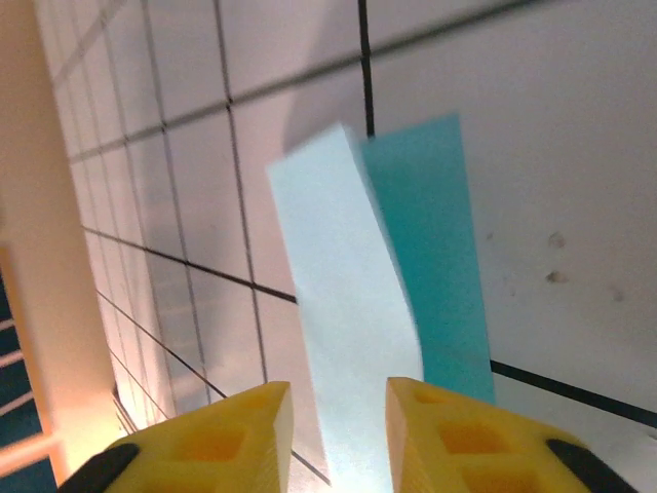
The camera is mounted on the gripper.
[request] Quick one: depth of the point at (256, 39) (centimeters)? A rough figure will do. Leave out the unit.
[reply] 18
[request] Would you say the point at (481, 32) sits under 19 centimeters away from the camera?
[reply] yep
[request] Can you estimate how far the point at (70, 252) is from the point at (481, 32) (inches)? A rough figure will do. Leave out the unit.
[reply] 28
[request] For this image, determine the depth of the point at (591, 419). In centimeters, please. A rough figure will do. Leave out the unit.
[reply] 11
